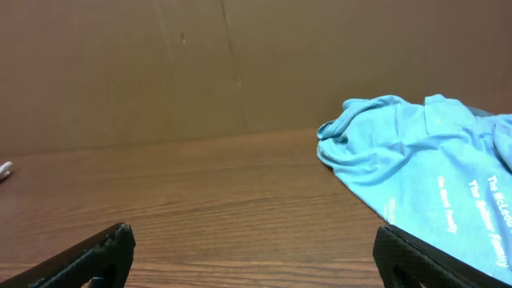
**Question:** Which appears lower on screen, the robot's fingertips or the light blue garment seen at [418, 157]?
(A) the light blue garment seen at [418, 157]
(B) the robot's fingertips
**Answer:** B

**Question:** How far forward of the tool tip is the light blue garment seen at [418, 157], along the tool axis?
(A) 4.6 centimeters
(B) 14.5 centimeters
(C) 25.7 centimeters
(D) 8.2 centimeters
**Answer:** C

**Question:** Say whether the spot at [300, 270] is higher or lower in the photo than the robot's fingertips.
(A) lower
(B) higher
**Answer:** A

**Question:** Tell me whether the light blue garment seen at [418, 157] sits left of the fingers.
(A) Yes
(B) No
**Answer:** B

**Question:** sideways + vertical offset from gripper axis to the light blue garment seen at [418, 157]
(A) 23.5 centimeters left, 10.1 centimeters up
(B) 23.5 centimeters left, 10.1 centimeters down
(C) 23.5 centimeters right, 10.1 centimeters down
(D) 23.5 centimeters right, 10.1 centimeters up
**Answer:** C

